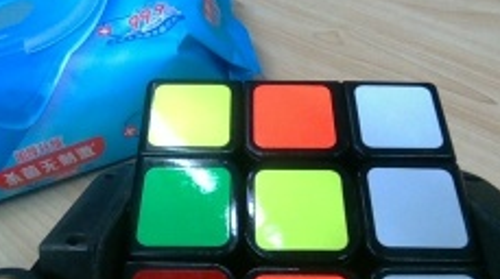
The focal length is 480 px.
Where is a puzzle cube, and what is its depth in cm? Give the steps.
Pixel: (298, 243)
Edges: (125, 250), (477, 250)
Apparent size = 477 − 125 = 352 px
Physical size ≈ 6.0 cm
Depth = focal length × physical size ÷ apparent size = 480 × 6.0 ÷ 352 = 8.2 cm
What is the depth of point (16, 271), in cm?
6.9
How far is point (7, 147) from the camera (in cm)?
22.5
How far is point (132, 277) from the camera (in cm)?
8.0
